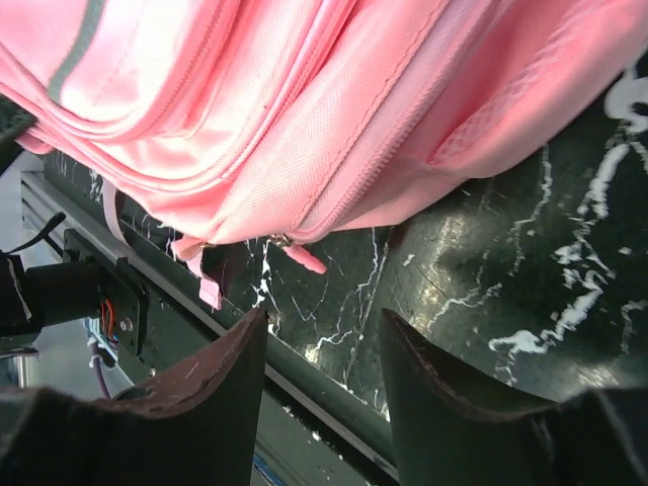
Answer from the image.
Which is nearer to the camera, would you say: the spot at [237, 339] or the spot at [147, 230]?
The spot at [237, 339].
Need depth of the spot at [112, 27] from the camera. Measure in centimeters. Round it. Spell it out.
Fourteen centimetres.
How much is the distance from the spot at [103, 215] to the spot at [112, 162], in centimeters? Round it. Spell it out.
Thirty-one centimetres.
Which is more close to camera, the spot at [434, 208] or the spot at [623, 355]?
The spot at [623, 355].
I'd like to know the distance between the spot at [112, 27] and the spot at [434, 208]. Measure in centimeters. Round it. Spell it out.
Fifteen centimetres.
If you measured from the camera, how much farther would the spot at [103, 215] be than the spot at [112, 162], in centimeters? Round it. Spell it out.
Twenty-six centimetres.
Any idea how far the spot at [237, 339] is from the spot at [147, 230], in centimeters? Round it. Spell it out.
Thirty centimetres.
